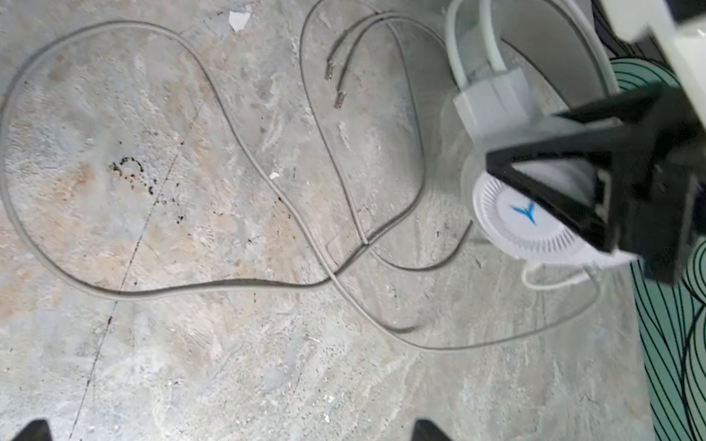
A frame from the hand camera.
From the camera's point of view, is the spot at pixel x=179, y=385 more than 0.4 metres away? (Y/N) N
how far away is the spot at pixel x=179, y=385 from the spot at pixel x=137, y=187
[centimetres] 11.9
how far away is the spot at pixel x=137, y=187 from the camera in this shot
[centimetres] 26.3
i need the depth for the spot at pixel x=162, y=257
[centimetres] 27.3
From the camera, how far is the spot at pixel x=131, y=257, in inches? 10.2
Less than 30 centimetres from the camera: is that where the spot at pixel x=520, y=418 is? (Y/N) N
